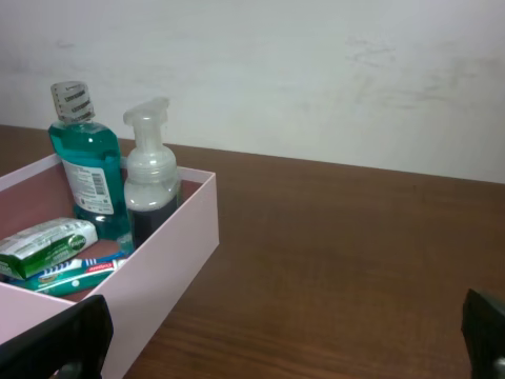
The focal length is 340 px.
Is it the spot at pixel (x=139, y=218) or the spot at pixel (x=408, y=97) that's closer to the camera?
spot at pixel (x=139, y=218)

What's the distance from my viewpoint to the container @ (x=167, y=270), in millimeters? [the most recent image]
294

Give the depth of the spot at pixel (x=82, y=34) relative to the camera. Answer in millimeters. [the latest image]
631

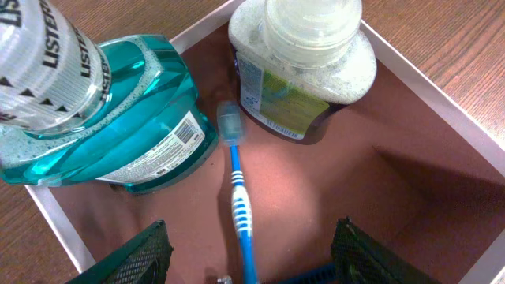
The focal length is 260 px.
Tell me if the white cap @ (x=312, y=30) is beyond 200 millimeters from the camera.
Nope

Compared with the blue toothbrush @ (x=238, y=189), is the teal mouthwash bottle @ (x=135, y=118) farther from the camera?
Nope

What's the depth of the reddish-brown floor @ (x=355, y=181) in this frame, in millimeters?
214

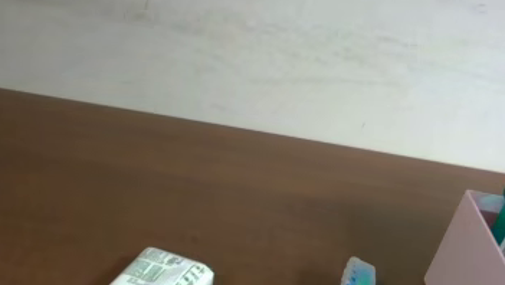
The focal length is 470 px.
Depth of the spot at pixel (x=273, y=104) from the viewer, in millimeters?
618

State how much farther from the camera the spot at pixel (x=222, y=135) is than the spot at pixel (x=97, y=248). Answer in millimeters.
238

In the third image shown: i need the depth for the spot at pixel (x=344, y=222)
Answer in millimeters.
462

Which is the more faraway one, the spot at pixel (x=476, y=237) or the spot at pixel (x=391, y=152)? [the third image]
spot at pixel (x=391, y=152)

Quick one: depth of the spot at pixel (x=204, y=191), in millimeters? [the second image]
211

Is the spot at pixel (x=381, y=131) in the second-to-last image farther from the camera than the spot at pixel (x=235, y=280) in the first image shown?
Nope

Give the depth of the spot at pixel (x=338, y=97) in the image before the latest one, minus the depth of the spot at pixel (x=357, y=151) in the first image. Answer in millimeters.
-469

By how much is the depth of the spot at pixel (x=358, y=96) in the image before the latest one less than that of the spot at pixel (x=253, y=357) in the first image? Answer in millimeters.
146

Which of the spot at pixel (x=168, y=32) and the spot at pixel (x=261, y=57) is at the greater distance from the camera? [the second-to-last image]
spot at pixel (x=168, y=32)

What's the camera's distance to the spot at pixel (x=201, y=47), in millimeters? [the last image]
592

